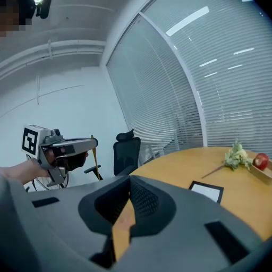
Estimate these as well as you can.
<question>How far is the chair located at [126, 151] away from pixel [200, 145]?
1. 1774 mm
2. 3551 mm
3. 443 mm
4. 886 mm</question>
<answer>4</answer>
<question>Estimate, in the real 3D scene, the distance from pixel [165, 180] to pixel [65, 152].
1. 474 mm
2. 116 mm
3. 57 mm
4. 234 mm</question>
<answer>1</answer>
<question>How much more distant than pixel [200, 145] is pixel [148, 76]?
1. 59 mm
2. 129 mm</question>
<answer>2</answer>
<question>Please determine whether pixel [165, 180] is closer to the camera than pixel [103, 64].
1. Yes
2. No</question>
<answer>1</answer>
<question>Straight-line distance, pixel [148, 76] to pixel [90, 68]?
1. 1425 mm
2. 3578 mm
3. 2258 mm</question>
<answer>1</answer>
<question>Which lies at the greater depth: the chair located at [126, 151] or pixel [65, 152]?
1. the chair located at [126, 151]
2. pixel [65, 152]</question>
<answer>1</answer>
<question>Depth of pixel [90, 68] from the viewer?
1. 2066 mm
2. 1240 mm
3. 744 mm</question>
<answer>2</answer>
<question>How far back from the lens is pixel [88, 145]?
1. 85 mm
2. 165 mm
3. 44 mm</question>
<answer>2</answer>
